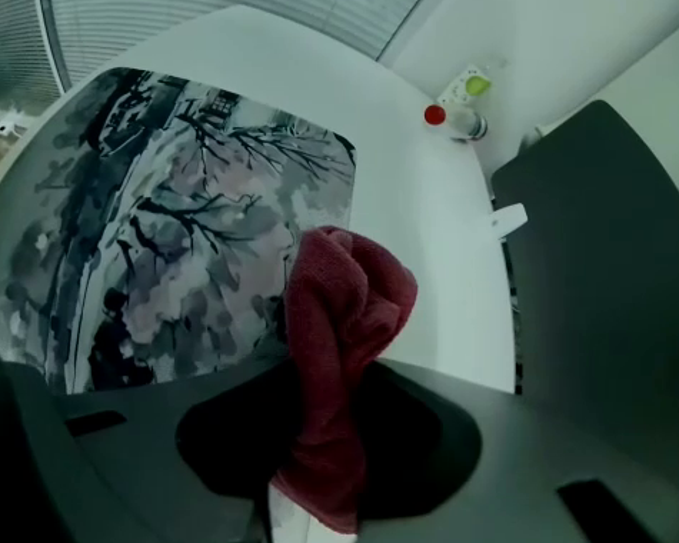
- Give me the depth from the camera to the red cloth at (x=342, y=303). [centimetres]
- 8.9 centimetres.
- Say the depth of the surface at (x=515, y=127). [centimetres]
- 41.9 centimetres.
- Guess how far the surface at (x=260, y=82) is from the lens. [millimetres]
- 177 millimetres.
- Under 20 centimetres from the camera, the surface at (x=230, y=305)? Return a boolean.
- True
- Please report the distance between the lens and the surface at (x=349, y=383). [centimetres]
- 9.4 centimetres.
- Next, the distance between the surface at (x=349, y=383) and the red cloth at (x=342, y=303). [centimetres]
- 3.8 centimetres.
